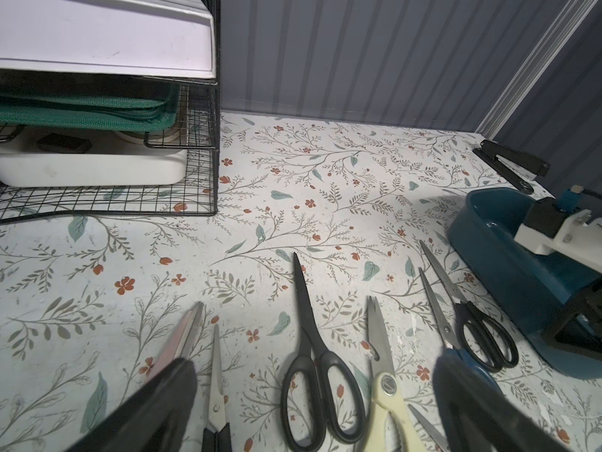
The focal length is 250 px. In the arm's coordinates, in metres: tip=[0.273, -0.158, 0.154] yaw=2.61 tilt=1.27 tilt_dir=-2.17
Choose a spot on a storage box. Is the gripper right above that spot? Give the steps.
Storage box: pixel (506, 269)
Going straight down, the gripper lands at: (272, 434)
Gap right in the picture ≈ 0.268 m
Gap up in the picture ≈ 0.153 m
Picture right, in the arm's axes = (cos(yaw), sin(yaw)) = (cos(2.61), sin(2.61)) = (-0.862, 0.507)
Picture up, in the arm's axes = (-sin(yaw), cos(yaw)) = (-0.507, -0.862)
Move = gap right × picture right + gap up × picture up = 0.268 × (-0.862, 0.507) + 0.153 × (-0.507, -0.862) = (-0.309, 0.004) m
Target = tip + move = (0.273, -0.158) + (-0.309, 0.004) = (-0.036, -0.154) m
Distance to move = √((-0.309)² + 0.004²) = 0.309 m
Lined up (within 0.02 m)? 0.309 ≥ 0.02, so no
